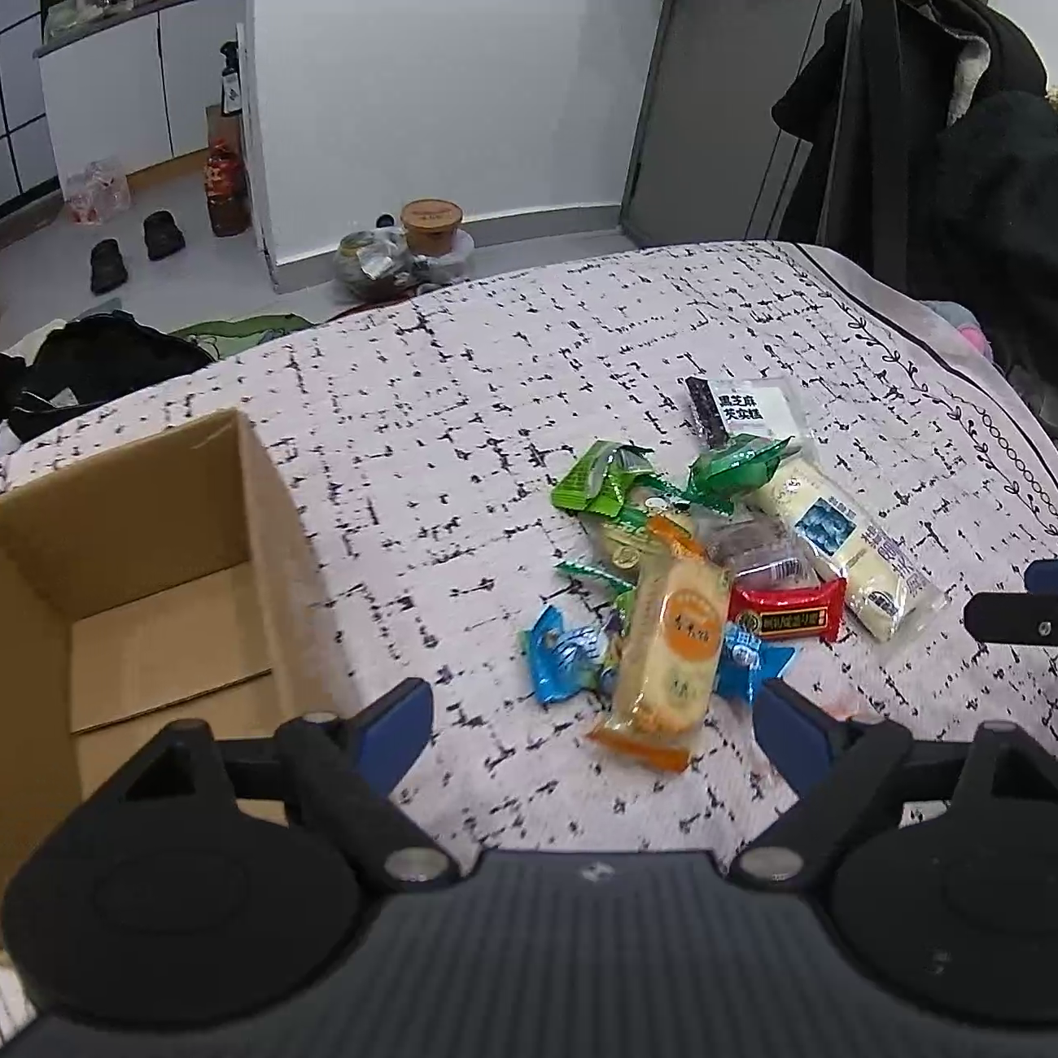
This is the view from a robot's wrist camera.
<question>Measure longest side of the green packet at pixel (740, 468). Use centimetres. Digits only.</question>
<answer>5</answer>
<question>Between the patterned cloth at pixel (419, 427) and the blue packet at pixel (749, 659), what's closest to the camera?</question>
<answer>blue packet</answer>
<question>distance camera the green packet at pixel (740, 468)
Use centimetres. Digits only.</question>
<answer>31</answer>
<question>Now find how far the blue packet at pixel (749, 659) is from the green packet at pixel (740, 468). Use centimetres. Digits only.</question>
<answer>10</answer>
